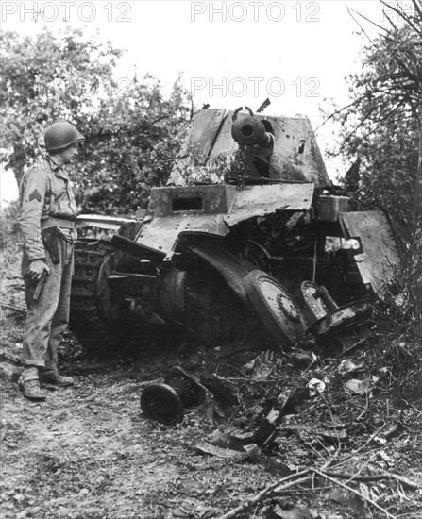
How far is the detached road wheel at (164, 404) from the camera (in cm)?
443.0
